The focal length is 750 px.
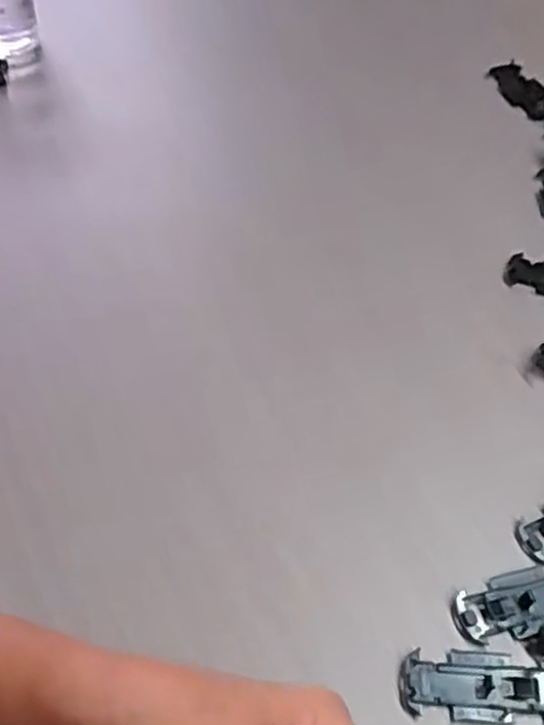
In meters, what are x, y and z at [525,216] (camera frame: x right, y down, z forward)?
(0.156, -0.083, 0.485)

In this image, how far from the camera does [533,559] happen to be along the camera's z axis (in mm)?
331

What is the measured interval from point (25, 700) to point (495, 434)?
256 mm

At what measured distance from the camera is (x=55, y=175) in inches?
20.46

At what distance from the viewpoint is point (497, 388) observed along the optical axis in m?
0.401

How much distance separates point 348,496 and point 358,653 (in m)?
0.080

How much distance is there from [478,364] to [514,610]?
14.5 cm

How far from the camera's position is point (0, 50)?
0.604m

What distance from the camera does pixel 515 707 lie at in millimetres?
284

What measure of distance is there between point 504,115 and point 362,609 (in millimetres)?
384

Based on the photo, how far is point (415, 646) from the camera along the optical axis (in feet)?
0.991

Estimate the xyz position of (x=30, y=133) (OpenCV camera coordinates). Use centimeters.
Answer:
(-16.0, -14.3, 54.8)

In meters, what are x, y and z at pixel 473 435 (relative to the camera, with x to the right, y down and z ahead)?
(0.103, 0.040, 0.379)

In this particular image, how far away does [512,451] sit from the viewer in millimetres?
372

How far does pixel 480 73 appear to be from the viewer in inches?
23.32

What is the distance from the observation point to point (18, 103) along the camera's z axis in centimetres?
57.7

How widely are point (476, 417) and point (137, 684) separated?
9.11 inches
